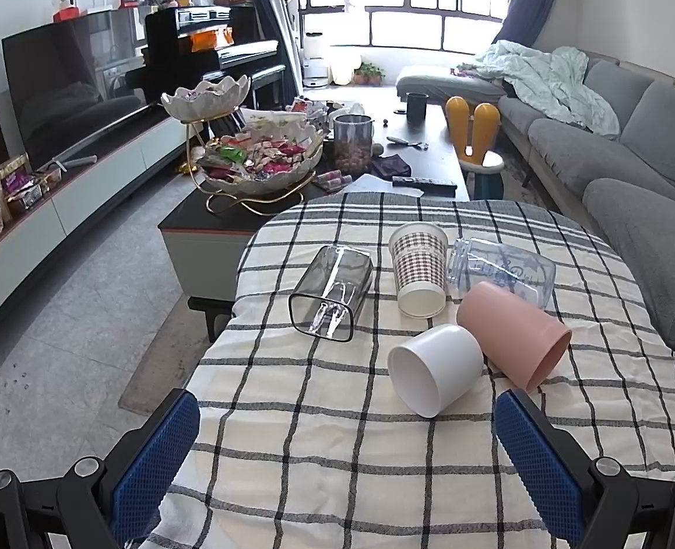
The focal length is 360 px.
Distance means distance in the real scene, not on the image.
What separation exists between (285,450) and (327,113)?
3.609 ft

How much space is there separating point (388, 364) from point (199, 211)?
2.067 feet

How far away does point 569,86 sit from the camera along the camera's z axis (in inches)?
65.27

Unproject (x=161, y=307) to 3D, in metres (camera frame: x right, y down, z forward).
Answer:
(-0.606, 0.107, 1.123)

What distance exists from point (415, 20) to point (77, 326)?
187.47 inches

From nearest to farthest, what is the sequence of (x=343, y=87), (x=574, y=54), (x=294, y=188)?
(x=294, y=188) → (x=574, y=54) → (x=343, y=87)

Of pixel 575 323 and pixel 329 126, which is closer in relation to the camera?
pixel 575 323

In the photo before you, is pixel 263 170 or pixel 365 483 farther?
pixel 263 170

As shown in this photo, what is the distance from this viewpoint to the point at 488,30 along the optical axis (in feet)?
11.681

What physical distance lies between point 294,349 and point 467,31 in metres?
4.937

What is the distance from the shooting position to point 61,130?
131.9cm

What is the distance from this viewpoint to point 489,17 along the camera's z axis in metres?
3.444

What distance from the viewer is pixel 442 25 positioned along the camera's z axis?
12.046ft

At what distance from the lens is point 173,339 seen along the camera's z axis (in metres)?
1.007

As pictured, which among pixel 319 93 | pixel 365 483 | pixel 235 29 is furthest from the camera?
pixel 319 93

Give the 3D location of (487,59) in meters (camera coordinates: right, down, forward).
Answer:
(1.205, -1.776, 2.360)

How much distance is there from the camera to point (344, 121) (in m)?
0.867

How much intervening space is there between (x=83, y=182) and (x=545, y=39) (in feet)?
11.829

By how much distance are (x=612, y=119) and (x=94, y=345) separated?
264.9cm

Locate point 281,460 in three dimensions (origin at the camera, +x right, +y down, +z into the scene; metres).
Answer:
(-0.047, 0.153, 0.265)

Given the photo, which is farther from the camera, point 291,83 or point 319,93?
point 319,93

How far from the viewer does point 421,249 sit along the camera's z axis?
15.12 inches

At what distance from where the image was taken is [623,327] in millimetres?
351
